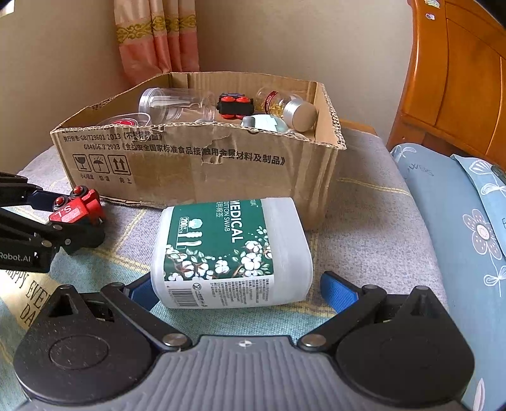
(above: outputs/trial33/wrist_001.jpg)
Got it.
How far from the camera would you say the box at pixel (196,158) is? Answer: About 15.1 centimeters from the camera.
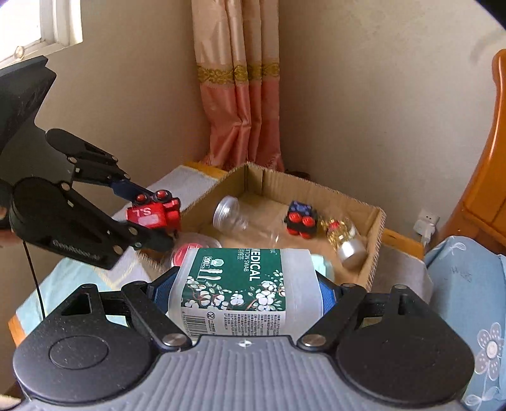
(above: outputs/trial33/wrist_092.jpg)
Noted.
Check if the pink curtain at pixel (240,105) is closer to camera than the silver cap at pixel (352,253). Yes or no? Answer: No
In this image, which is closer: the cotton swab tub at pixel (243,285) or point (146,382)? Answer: I'd say point (146,382).
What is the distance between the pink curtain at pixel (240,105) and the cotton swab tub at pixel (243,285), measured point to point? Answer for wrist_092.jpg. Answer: Around 63.9 centimeters.
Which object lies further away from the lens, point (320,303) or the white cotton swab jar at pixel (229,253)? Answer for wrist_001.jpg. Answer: It's point (320,303).
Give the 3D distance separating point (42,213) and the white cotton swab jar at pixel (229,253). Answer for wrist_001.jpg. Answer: About 23.3 centimeters.
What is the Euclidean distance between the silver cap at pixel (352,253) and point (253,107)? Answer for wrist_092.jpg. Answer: Best guess: 55.2 centimeters.
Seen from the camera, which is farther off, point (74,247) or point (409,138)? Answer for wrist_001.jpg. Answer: Farther: point (409,138)
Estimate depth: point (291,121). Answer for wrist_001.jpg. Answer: 26.6 centimeters, roughly.
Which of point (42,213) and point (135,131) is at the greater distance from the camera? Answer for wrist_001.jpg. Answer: It would be point (42,213).
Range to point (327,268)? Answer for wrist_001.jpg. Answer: I'd say 16.0 centimeters.
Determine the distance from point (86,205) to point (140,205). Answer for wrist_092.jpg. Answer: About 7.1 centimeters apart.
